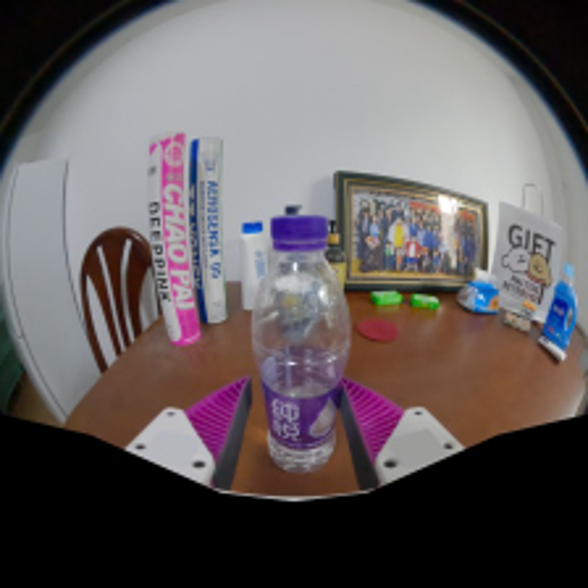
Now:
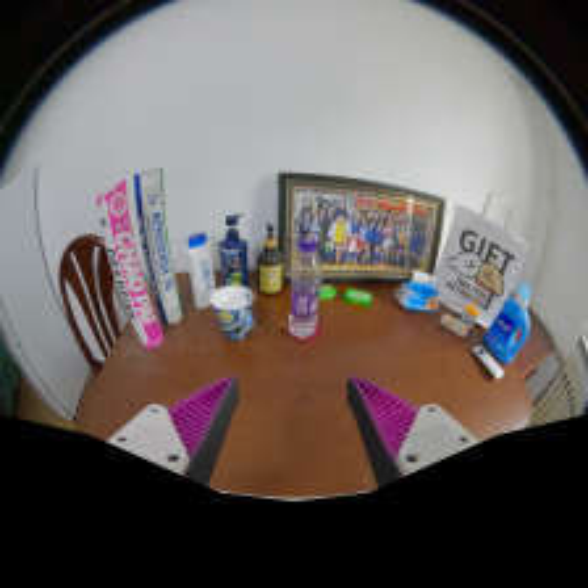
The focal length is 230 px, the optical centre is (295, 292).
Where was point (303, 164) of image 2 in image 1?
[356, 167]
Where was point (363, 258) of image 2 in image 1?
[423, 264]
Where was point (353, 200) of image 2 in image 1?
[408, 203]
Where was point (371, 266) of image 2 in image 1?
[430, 273]
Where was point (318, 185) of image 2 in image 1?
[375, 186]
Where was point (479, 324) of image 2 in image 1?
[535, 320]
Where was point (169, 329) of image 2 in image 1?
[208, 327]
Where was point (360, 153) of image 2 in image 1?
[408, 159]
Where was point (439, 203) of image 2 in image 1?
[482, 206]
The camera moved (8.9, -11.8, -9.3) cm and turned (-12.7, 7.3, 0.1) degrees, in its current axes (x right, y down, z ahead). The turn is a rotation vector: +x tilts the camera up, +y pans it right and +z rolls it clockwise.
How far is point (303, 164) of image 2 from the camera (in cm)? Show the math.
Match in image 1: (356, 167)
Lens distortion: too large to triangulate
Estimated depth: about 62.6 cm
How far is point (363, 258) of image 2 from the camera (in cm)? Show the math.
Match in image 1: (423, 264)
Lens distortion: too large to triangulate
Estimated depth: about 73.9 cm
